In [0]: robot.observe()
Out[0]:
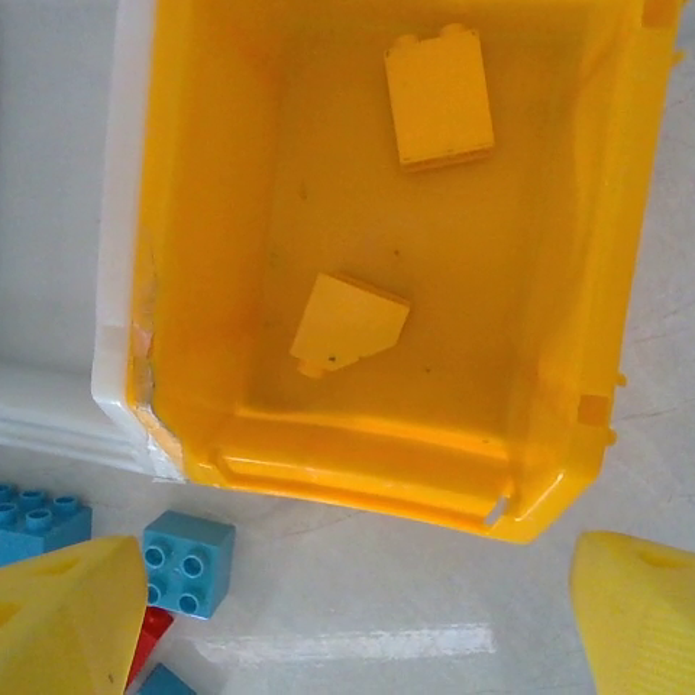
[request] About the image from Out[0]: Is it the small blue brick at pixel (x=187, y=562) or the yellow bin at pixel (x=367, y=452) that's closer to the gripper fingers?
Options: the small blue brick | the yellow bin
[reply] the yellow bin
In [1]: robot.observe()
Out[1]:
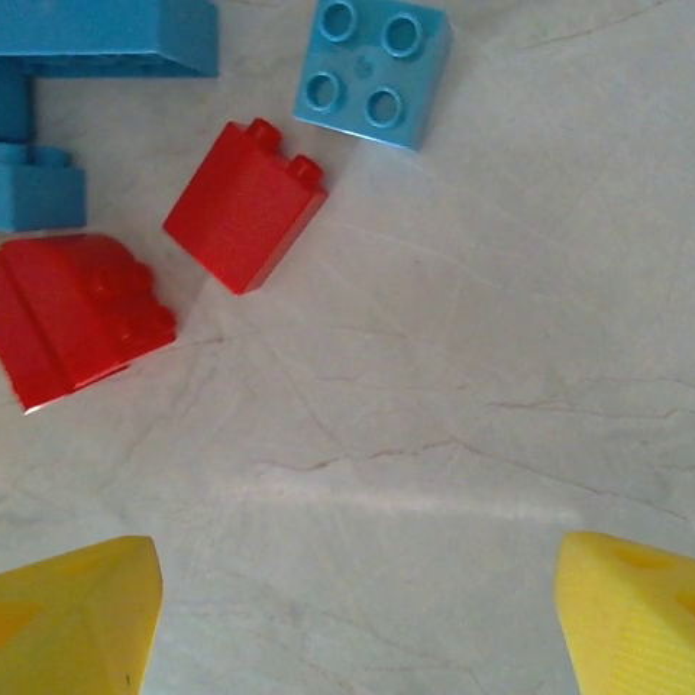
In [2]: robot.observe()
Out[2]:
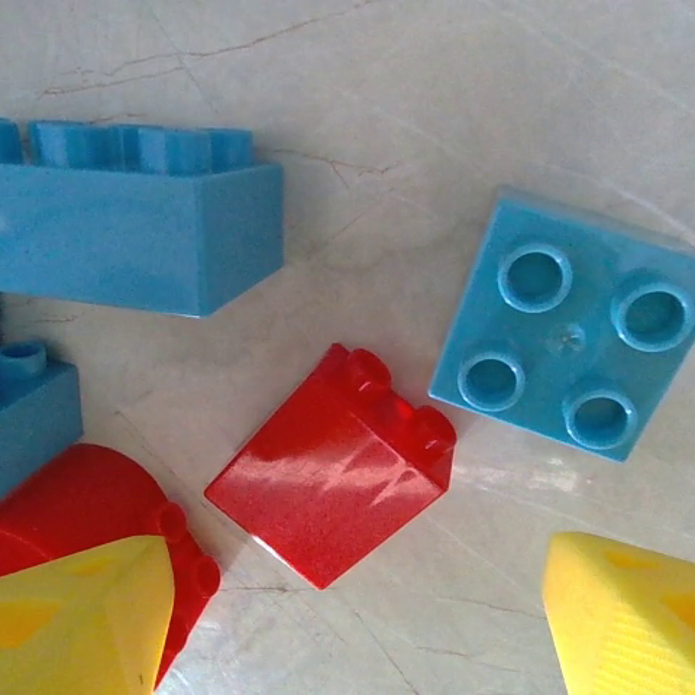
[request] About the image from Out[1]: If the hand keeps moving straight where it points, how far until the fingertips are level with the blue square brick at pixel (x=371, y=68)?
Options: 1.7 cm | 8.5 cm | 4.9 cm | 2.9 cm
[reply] 8.5 cm
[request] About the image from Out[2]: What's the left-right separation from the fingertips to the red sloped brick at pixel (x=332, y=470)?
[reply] left 0.4 cm
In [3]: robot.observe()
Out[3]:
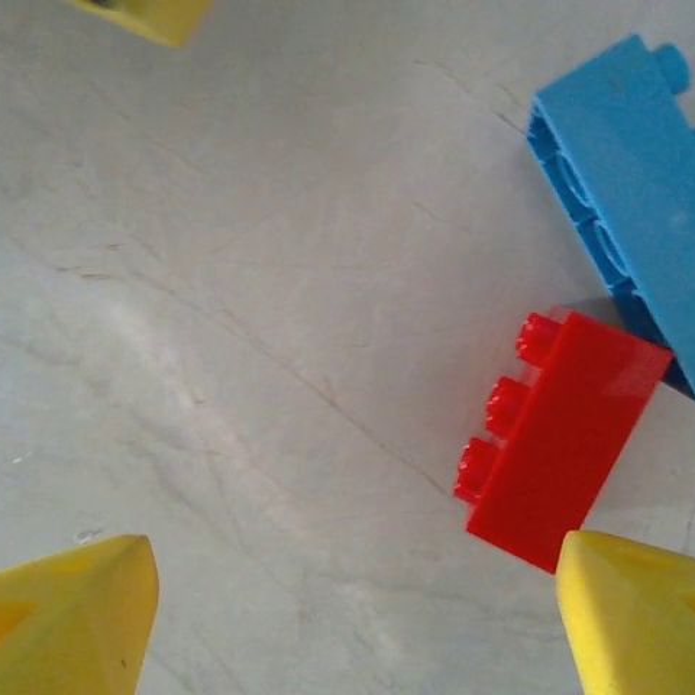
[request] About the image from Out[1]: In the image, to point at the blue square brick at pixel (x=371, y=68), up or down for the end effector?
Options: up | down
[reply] up
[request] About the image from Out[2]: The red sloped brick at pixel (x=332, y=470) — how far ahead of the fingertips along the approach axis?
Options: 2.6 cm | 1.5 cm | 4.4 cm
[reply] 1.5 cm
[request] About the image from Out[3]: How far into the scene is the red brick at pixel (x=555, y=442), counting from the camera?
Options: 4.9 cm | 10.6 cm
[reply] 10.6 cm
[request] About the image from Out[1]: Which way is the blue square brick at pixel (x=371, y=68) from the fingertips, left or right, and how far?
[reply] right 0.4 cm
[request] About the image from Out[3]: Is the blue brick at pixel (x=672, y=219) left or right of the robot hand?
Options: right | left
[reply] right
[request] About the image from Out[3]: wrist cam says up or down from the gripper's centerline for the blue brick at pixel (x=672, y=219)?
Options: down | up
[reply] up
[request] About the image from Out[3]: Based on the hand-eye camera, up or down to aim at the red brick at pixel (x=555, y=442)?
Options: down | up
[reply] up
